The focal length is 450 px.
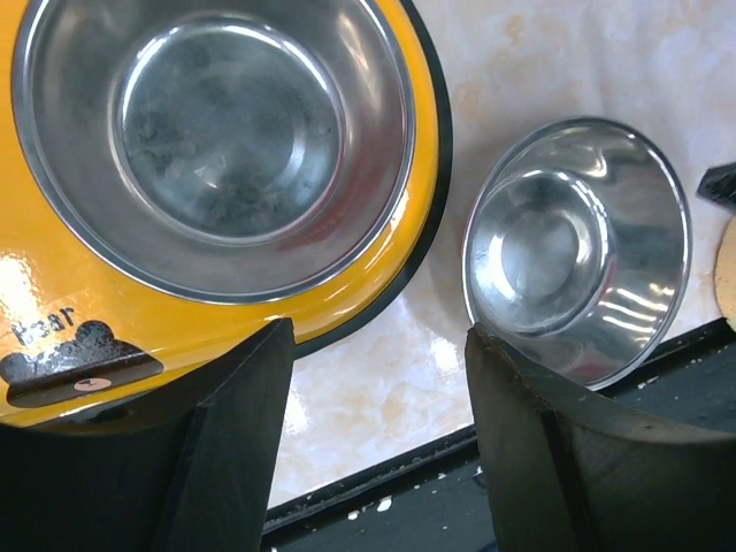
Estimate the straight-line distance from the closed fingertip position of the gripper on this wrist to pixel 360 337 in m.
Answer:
0.09

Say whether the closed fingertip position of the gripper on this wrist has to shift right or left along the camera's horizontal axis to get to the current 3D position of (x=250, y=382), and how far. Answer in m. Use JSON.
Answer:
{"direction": "left", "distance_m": 0.029}

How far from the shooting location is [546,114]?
24.9 centimetres

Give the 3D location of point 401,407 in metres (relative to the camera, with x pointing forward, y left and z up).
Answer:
(0.246, -0.015, -0.072)

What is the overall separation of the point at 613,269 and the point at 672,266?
0.03 metres

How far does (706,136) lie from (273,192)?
0.28 m

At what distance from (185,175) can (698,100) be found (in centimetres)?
30.6

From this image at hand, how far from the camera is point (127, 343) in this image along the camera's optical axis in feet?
0.53

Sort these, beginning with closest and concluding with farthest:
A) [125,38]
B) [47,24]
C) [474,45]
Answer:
[47,24] → [125,38] → [474,45]

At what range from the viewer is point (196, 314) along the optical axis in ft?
0.55

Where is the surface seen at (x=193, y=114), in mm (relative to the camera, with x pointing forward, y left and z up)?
(198, 80, 72)

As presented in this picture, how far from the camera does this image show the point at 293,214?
21.6cm

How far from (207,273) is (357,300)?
0.07 m

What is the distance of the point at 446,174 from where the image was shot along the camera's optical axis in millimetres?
233

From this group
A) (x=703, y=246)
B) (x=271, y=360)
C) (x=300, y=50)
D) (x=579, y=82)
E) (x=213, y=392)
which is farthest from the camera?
(x=703, y=246)

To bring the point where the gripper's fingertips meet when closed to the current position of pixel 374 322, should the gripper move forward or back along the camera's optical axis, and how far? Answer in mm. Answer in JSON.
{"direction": "forward", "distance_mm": 86}

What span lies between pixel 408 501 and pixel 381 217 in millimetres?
166

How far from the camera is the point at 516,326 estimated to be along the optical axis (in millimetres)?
261

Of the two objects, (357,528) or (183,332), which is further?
(357,528)

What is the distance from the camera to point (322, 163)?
21.7 cm

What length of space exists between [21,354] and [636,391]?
12.95 inches

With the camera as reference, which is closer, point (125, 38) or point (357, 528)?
point (125, 38)

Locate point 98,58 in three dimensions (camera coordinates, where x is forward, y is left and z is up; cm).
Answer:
(16.7, 10.4, 8.2)

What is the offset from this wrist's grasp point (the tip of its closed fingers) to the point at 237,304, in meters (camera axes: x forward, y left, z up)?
(0.021, 0.053, 0.009)

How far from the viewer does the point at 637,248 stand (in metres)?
0.26

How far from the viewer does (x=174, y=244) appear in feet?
0.66

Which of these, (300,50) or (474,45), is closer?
(300,50)
